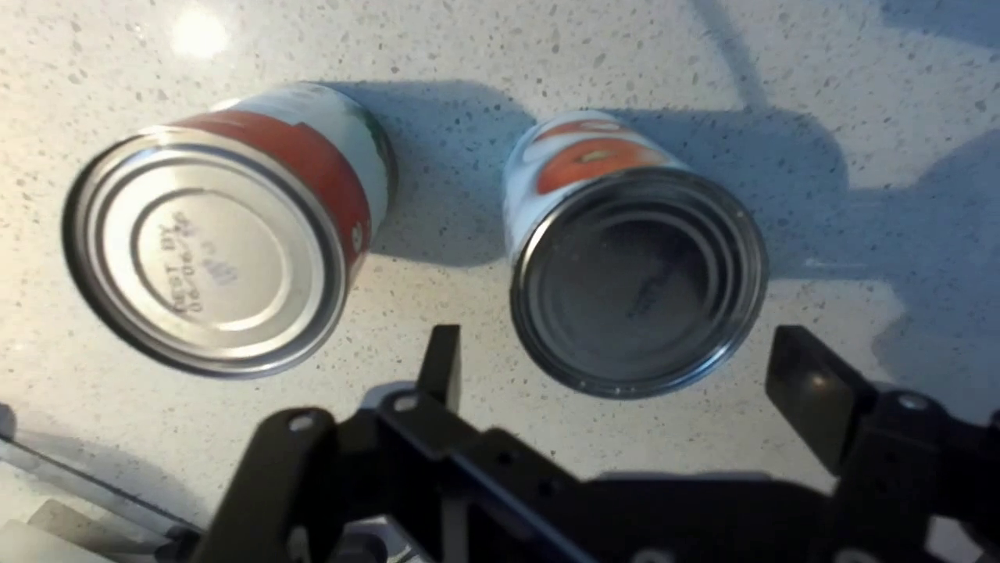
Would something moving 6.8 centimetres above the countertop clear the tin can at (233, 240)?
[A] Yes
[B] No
B
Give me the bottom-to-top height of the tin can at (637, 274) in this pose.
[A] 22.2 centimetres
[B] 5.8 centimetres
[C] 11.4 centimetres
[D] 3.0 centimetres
C
